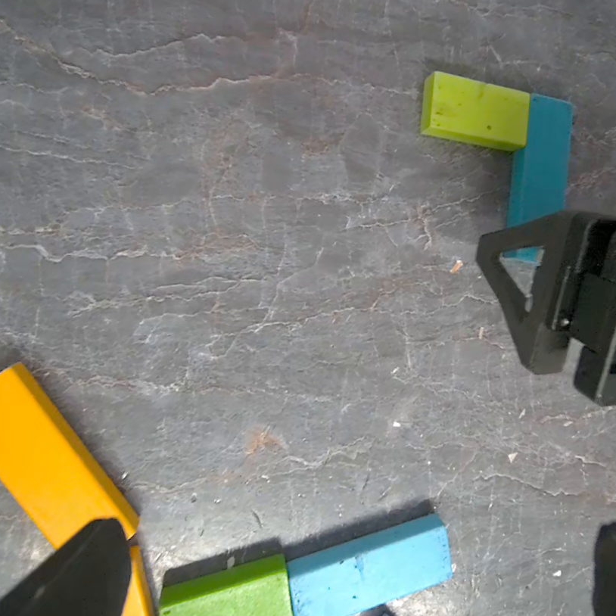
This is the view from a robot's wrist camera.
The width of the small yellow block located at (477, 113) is 3.3 cm.
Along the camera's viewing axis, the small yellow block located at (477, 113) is 28.1 cm out.
